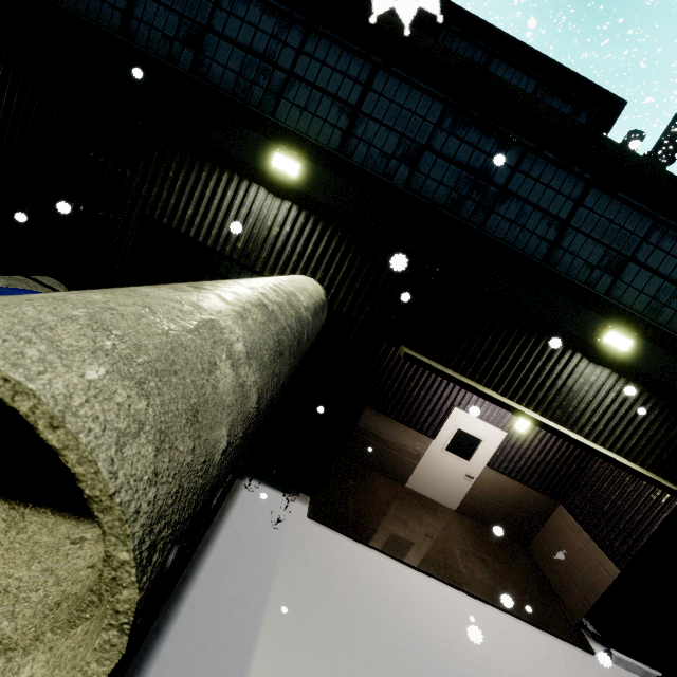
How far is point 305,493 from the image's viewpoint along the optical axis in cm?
666

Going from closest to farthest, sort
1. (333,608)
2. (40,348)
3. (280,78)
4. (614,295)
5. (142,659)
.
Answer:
(40,348) → (142,659) → (333,608) → (280,78) → (614,295)

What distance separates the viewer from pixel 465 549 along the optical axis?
752cm

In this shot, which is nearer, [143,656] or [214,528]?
[143,656]

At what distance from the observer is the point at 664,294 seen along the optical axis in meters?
5.74

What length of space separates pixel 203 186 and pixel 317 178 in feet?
6.27

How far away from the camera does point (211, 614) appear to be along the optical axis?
4023 millimetres

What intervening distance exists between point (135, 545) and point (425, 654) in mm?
6063

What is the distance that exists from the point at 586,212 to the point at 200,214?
252 inches

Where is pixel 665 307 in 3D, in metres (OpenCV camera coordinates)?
(5.59, -0.53, 5.78)

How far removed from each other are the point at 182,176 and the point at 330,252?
2748mm

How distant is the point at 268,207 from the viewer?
5645 millimetres

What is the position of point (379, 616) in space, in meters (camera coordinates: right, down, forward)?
(0.61, 4.16, 5.07)

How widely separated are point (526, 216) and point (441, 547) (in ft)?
22.0

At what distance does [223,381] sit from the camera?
1289mm

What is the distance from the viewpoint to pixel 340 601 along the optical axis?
16.3 feet

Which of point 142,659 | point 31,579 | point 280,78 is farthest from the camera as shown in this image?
point 280,78

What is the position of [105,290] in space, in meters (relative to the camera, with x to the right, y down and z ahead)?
(-0.93, -0.19, 1.35)

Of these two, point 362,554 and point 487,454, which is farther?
point 487,454

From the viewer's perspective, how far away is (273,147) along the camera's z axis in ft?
17.9

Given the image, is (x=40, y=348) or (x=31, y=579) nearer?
(x=40, y=348)

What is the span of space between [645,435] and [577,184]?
4.59 metres

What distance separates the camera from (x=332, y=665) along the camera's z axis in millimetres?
4145
